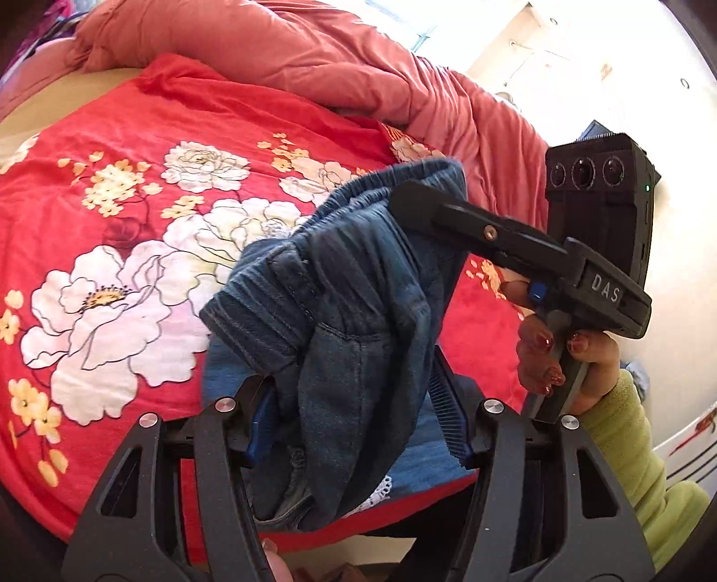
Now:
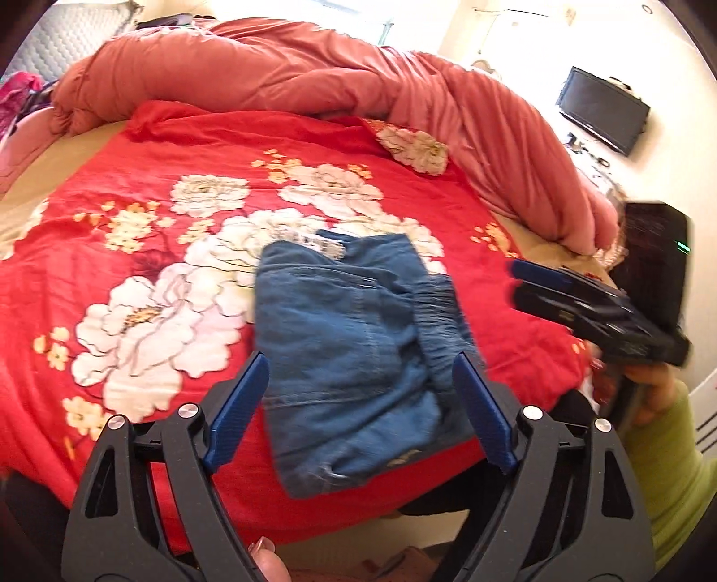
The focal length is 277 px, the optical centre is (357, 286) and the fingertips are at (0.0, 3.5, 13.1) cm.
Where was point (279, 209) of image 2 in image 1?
[277, 200]
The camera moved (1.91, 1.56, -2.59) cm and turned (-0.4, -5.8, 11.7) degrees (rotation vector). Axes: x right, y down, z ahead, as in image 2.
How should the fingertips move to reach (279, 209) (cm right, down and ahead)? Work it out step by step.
Same point in image 1: (277, 200)
Lens distortion: too large to triangulate
Estimated depth ≈ 32.9 cm
Right of the camera ≈ -9.9 cm
Down from the camera ≈ -9.7 cm
Offset = (right, down, depth) − fingertips = (-9.9, -9.7, 32.9) − (0.0, 3.5, 13.1) = (-9.9, -13.2, 19.8) cm
Between the fingers? no
